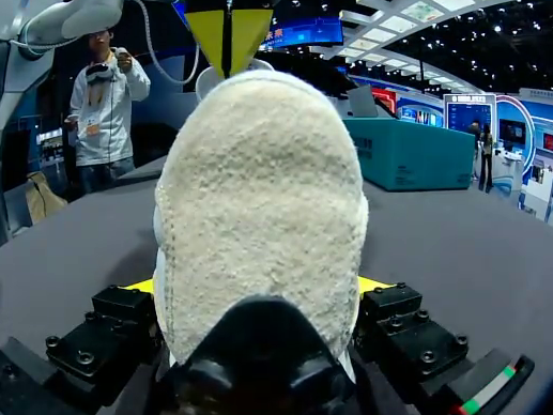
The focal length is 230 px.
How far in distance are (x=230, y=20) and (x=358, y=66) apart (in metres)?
7.394

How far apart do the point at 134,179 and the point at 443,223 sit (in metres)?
0.632

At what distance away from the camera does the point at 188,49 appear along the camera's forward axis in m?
2.172

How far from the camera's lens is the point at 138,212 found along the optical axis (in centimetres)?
28.4

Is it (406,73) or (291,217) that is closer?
(291,217)

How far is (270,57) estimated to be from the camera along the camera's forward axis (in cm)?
228.7

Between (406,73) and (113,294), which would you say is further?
(406,73)

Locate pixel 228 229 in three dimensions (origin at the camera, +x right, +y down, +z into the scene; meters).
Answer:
(-0.013, 0.006, 0.060)

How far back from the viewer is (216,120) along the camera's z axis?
0.059m

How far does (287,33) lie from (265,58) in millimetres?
3171

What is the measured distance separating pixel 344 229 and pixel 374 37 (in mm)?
7388

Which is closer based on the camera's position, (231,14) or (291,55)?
(231,14)

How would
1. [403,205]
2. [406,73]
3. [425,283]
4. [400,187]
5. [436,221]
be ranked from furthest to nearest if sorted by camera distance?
1. [406,73]
2. [400,187]
3. [403,205]
4. [436,221]
5. [425,283]

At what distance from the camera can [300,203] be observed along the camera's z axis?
6.3cm

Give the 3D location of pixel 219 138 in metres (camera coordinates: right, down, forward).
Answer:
(-0.016, -0.019, 0.059)

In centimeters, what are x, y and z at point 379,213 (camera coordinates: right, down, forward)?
(14.9, 1.0, 30.6)

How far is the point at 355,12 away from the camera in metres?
3.991

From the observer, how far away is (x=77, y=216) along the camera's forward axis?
25.0 centimetres

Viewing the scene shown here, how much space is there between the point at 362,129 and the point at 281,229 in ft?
1.679

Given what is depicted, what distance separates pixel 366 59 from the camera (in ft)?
18.017

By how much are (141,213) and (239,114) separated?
11.38 inches

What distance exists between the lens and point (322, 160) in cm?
6.5

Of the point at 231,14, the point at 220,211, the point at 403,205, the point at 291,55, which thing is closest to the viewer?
the point at 220,211
